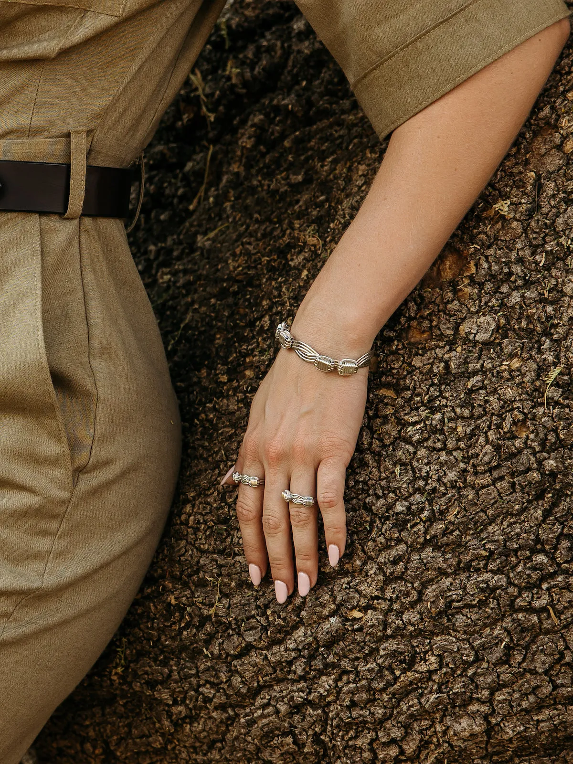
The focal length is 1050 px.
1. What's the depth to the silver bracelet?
26.4 in
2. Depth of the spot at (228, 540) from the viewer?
29.3 in
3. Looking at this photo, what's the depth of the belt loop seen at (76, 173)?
26.4 in
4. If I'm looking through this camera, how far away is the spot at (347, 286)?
26.4 in
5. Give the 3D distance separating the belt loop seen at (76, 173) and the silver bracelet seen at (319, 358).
7.7 in
